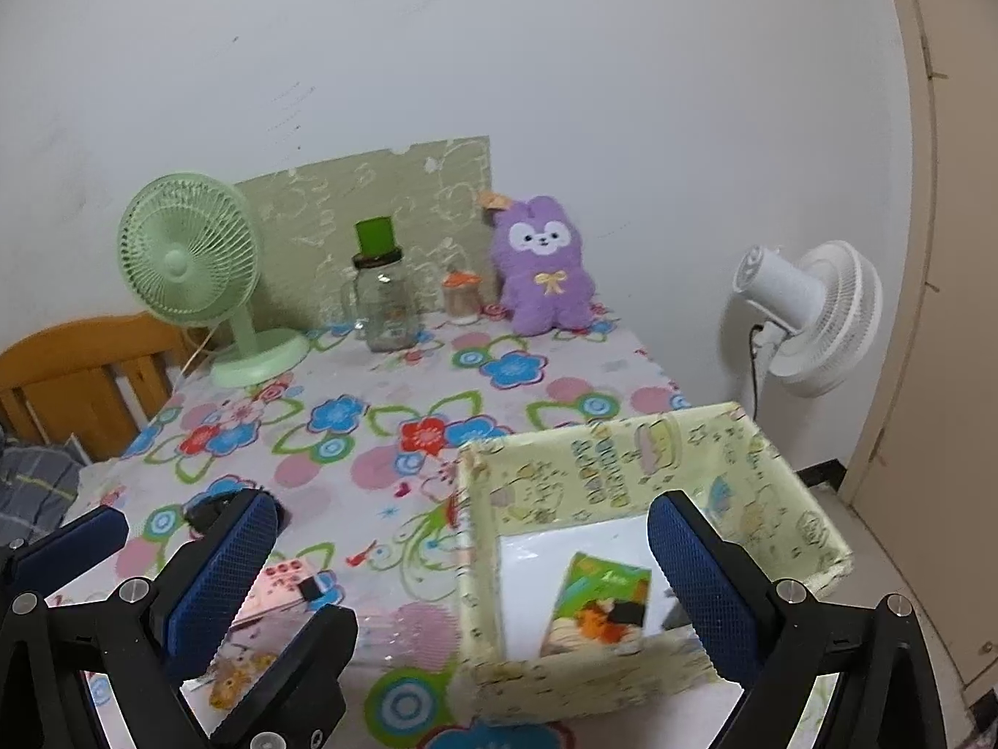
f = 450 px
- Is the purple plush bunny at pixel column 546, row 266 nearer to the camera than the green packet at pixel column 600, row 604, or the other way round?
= green packet
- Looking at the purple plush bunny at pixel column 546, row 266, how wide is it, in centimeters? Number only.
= 13.1
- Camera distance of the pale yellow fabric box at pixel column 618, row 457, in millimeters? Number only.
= 278
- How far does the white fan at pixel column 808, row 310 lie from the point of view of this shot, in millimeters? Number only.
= 572
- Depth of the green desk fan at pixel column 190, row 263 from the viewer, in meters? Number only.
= 0.476
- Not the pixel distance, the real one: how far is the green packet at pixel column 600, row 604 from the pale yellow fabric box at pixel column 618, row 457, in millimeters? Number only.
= 96
